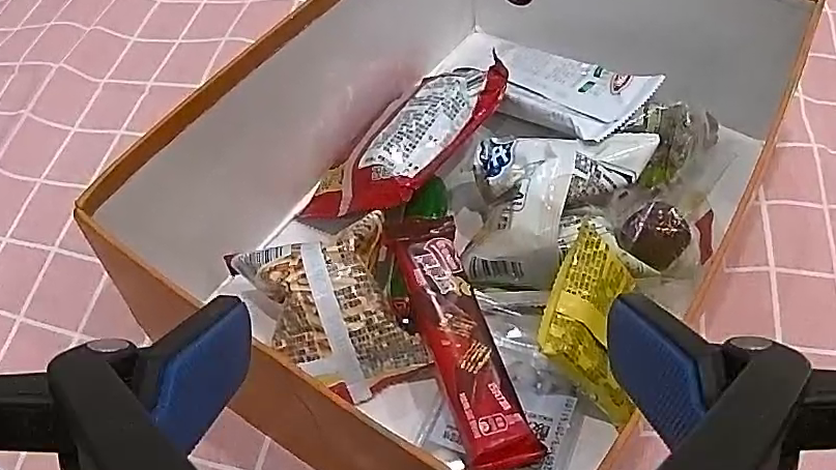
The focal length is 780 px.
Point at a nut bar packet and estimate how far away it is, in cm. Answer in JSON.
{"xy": [337, 303], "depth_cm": 31.3}
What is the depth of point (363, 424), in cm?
21.6
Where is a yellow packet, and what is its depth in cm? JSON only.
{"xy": [585, 298], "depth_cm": 29.0}
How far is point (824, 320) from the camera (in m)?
0.345
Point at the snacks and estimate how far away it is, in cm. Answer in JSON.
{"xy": [508, 200], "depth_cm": 34.4}
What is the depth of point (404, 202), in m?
0.370
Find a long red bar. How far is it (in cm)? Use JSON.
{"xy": [461, 350], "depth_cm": 31.0}
